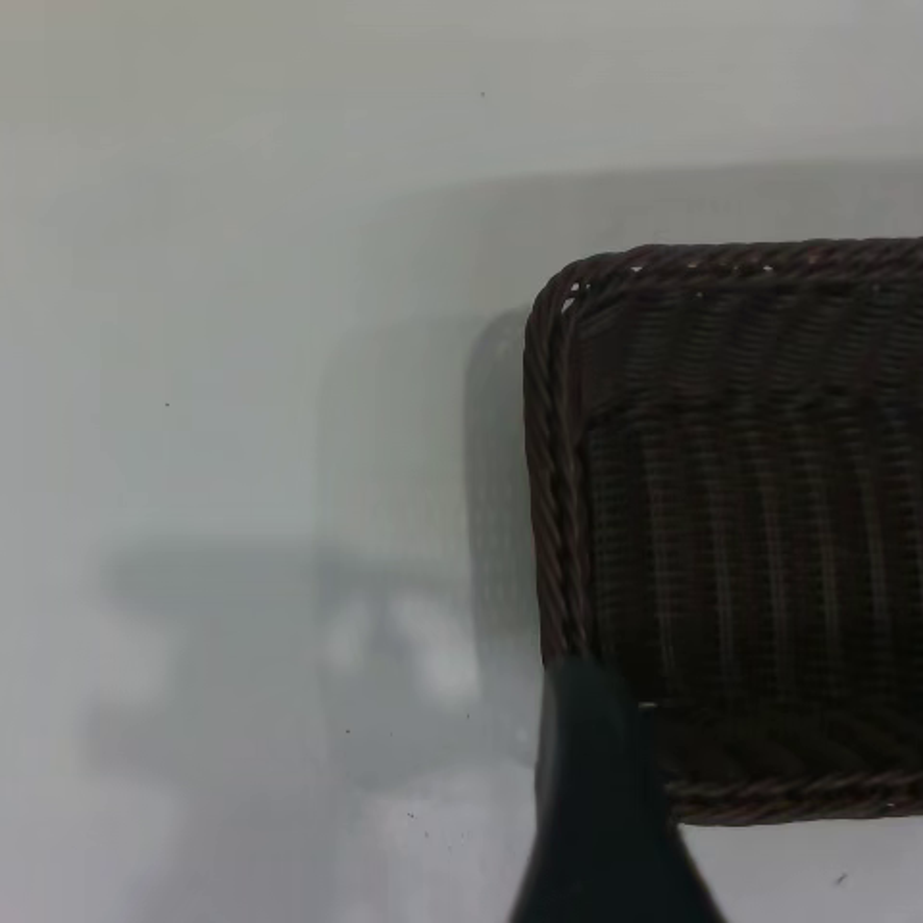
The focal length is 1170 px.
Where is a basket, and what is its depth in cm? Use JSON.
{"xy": [745, 404], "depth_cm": 50.1}
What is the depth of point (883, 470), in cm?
50.4
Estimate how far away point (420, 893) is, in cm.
48.4
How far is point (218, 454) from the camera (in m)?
0.510
